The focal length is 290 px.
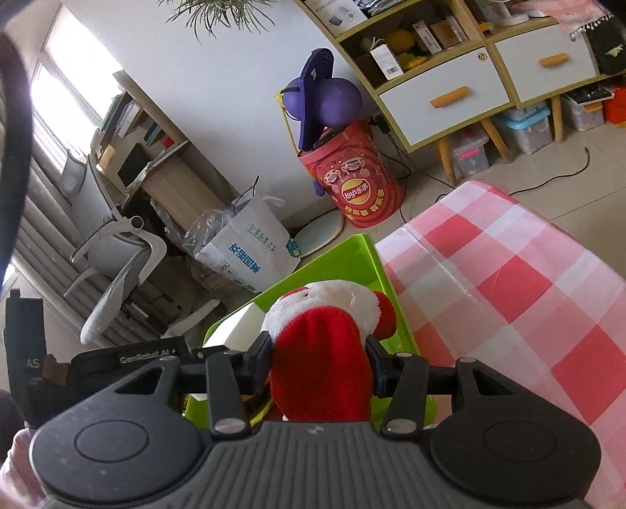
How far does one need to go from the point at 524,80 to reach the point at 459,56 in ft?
0.694

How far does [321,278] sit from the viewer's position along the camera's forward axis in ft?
1.098

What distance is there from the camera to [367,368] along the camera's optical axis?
105 millimetres

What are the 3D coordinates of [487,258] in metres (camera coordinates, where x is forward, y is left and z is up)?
(0.252, -0.170, 0.013)

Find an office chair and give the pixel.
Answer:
(117, 270)

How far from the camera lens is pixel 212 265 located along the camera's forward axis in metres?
1.106

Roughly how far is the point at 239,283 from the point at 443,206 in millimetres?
951

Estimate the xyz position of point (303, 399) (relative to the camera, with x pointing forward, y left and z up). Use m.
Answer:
(0.107, 0.005, -0.050)

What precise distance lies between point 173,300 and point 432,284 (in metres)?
1.662

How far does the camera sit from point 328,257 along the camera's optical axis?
32.2 cm

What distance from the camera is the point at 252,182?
1.281 metres

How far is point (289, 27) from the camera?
0.753m

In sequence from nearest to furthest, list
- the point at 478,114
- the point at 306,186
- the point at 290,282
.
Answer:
the point at 290,282 → the point at 478,114 → the point at 306,186

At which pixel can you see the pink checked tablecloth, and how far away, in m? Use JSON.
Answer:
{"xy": [509, 282], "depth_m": 0.218}

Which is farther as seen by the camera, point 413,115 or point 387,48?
point 413,115

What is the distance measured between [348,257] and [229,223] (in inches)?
31.64

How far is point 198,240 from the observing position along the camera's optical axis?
1.090 m

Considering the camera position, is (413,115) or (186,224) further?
(186,224)

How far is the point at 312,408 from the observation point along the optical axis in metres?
0.105
